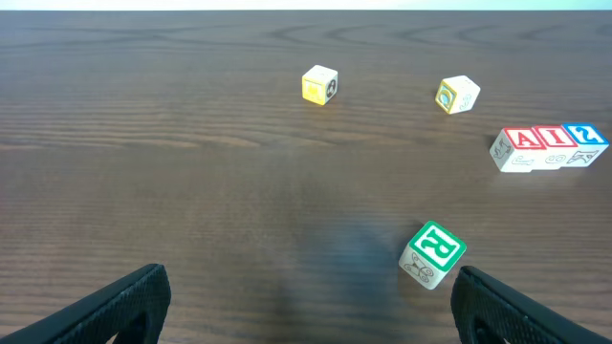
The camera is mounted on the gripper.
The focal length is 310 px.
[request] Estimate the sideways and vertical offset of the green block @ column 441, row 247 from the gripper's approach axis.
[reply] right by 8.9 cm / down by 6.4 cm
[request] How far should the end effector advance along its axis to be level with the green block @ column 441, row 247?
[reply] 9.3 cm
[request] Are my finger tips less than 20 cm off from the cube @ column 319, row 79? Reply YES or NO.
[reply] NO
